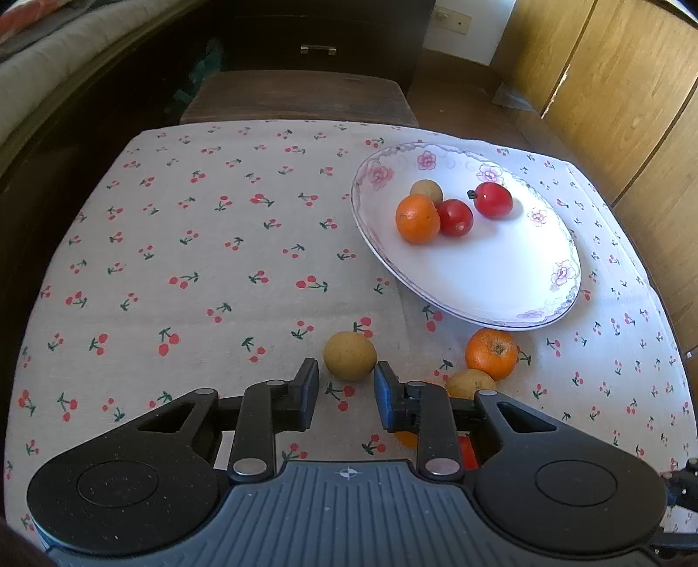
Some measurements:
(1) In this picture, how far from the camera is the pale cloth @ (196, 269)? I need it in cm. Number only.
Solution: 19.6
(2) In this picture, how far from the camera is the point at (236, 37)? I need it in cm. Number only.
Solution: 61.0
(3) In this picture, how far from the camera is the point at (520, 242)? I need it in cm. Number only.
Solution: 25.1
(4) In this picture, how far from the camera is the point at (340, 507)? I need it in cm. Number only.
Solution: 5.1
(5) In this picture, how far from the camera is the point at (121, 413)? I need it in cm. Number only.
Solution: 13.8
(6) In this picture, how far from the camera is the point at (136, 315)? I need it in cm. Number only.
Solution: 16.9
